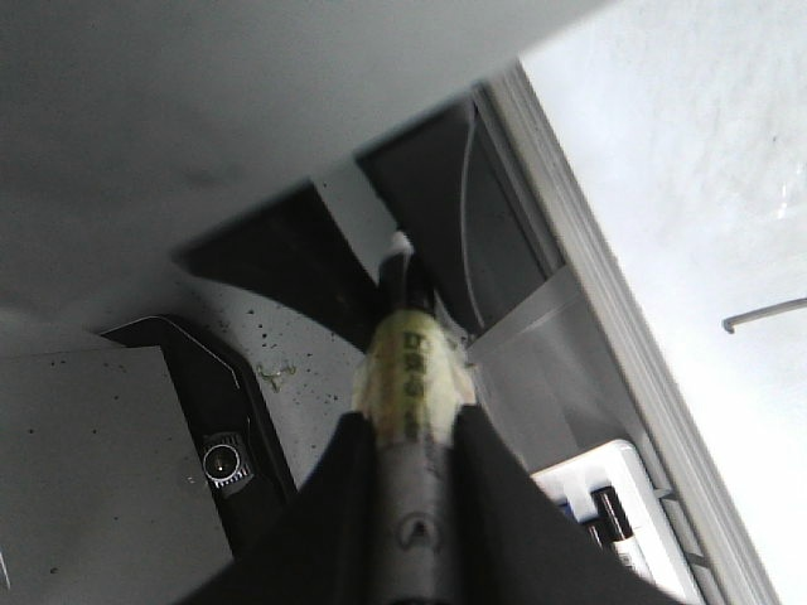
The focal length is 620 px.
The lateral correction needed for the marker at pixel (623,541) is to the right.
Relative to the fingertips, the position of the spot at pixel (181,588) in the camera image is lower.
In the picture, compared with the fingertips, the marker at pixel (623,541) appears lower.
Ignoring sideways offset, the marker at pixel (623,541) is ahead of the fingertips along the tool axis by 8 in.
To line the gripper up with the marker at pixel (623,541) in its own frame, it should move 5 in to the right and 8 in down.
